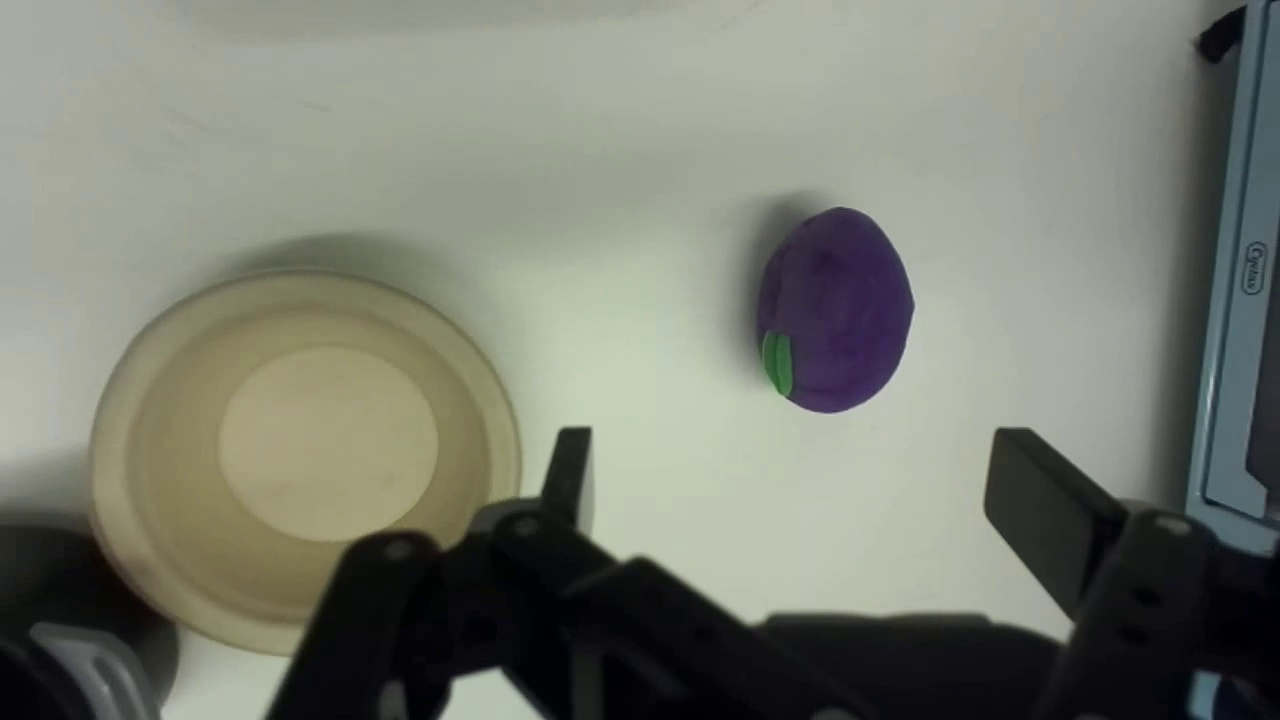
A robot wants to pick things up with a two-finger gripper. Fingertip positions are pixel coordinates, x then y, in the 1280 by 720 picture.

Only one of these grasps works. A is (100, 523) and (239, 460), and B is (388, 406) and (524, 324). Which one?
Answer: B

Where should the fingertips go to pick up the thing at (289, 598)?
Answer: [[124, 321], [251, 394]]

